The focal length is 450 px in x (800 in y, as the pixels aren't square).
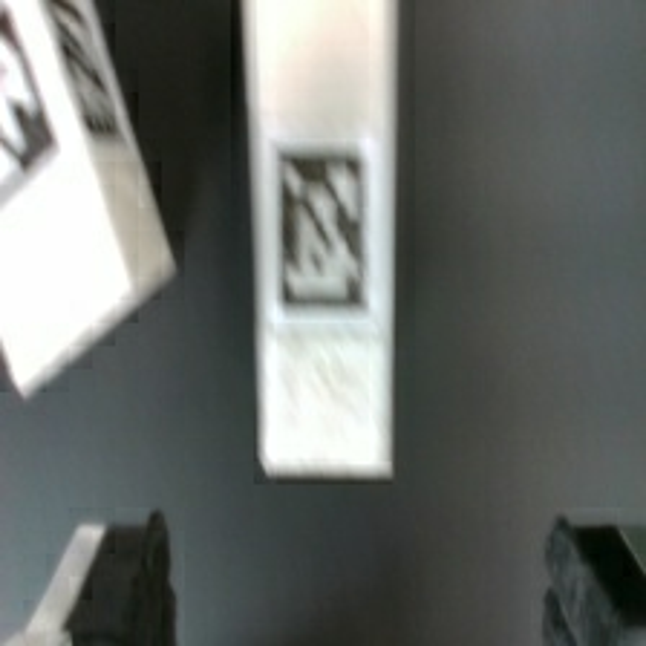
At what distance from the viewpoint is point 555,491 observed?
0.473 ft

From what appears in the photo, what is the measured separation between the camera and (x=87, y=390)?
0.13 meters

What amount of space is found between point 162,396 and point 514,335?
0.347 feet

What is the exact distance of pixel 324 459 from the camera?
0.11m

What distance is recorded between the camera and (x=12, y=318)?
101 mm

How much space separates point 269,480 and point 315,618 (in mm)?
30

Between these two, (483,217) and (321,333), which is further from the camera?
(483,217)

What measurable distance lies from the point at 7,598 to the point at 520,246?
16.7cm

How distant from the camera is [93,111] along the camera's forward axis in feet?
0.35

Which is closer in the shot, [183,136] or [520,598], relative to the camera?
[183,136]

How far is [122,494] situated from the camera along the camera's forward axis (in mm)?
137

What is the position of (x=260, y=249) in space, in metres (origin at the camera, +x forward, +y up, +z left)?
(0.102, 0.009, 0.015)

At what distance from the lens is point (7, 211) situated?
9.8 cm

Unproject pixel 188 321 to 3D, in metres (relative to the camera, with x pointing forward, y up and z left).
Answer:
(0.133, -0.001, 0.040)

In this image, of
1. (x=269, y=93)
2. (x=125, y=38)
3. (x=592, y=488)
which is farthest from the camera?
(x=592, y=488)

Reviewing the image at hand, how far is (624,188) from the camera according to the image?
135 mm

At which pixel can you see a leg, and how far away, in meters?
(324,246), 0.102 meters
